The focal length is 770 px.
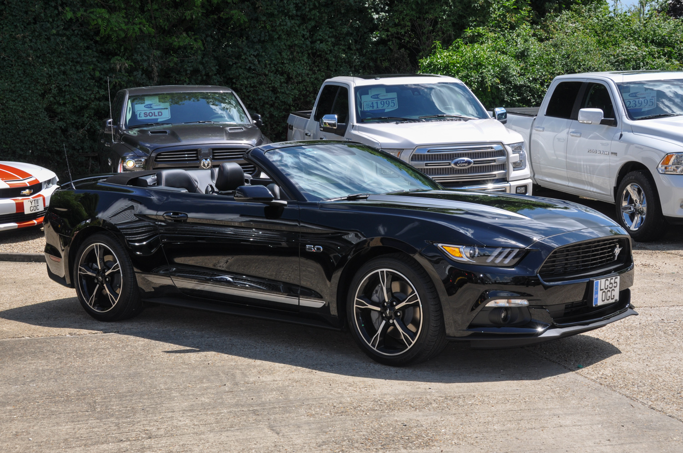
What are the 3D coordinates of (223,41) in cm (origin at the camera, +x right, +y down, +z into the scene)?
(-287, -451, 1875)

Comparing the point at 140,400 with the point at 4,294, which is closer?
the point at 140,400

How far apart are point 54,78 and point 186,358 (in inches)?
530

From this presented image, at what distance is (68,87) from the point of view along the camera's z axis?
17.2m

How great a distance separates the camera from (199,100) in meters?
12.1

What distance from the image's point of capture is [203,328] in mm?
6289

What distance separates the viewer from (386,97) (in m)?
10.8

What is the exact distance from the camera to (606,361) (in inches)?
200

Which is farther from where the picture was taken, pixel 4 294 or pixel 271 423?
pixel 4 294

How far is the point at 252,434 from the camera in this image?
3.98 metres

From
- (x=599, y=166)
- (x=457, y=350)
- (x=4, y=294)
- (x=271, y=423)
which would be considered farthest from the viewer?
(x=599, y=166)

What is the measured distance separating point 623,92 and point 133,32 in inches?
442

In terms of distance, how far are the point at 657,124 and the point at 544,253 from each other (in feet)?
19.2

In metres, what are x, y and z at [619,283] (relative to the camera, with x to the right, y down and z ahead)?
(1.83, 0.37, 5.06)

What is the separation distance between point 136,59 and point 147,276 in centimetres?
1259

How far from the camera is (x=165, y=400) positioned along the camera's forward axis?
14.8ft

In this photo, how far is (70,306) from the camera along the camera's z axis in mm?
7262

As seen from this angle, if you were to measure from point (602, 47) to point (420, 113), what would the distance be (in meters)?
7.70

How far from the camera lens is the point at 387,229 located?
4.92 m

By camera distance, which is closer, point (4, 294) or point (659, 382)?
point (659, 382)

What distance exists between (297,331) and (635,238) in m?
5.49

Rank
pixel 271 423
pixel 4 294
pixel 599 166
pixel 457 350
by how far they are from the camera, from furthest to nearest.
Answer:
pixel 599 166 > pixel 4 294 > pixel 457 350 > pixel 271 423

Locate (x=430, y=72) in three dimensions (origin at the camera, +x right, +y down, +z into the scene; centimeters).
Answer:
(190, -329, 1650)
